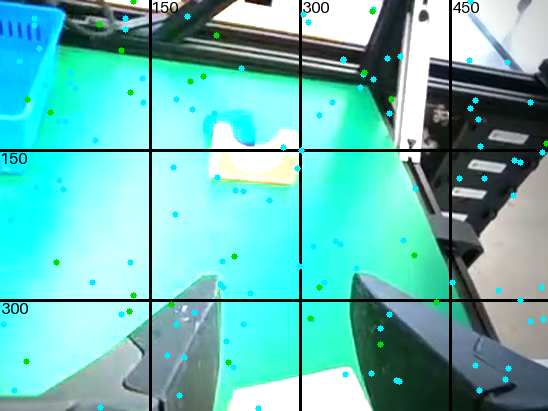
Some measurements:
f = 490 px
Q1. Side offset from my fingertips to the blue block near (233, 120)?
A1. 14 millimetres to the left

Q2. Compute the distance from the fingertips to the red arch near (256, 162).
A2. 257 millimetres

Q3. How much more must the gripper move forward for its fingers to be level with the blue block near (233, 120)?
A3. 279 millimetres

